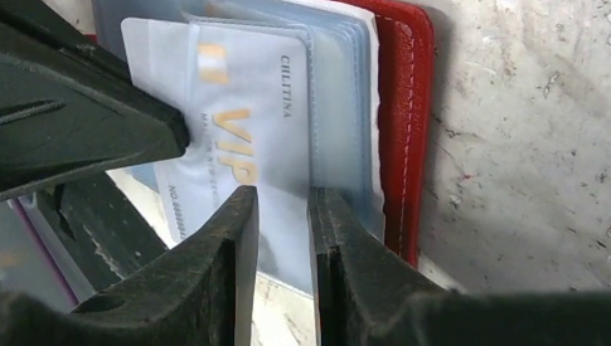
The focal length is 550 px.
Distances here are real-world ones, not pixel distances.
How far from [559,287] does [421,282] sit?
53 millimetres

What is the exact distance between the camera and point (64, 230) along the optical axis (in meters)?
0.377

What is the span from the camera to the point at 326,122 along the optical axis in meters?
0.139

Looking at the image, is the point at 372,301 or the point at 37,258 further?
the point at 37,258

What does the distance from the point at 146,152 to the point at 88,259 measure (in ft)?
0.801

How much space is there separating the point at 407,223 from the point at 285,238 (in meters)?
0.045

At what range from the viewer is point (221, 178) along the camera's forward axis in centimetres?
16.7

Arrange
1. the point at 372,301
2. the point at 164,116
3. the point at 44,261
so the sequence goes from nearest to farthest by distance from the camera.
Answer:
the point at 372,301 → the point at 164,116 → the point at 44,261

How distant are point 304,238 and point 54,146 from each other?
0.079 m

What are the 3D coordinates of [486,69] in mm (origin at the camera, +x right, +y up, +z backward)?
(38, 22, -113)

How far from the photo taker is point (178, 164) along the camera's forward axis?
0.171 meters

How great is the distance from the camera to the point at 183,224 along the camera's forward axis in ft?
0.617

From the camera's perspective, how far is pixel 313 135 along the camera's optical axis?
14.4 centimetres

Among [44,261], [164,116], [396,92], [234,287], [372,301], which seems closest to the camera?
[372,301]

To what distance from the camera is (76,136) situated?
0.158 meters

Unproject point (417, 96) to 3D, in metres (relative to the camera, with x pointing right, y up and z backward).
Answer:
(0.025, 0.017, -0.122)

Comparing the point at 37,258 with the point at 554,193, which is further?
the point at 37,258

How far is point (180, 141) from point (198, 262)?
0.070 metres

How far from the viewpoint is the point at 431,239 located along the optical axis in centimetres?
14.3

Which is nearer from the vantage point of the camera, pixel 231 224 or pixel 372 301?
pixel 372 301

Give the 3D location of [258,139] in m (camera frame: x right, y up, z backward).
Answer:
(-0.013, 0.010, -0.153)

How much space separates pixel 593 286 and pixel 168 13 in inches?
5.51

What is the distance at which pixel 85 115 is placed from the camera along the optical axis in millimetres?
154
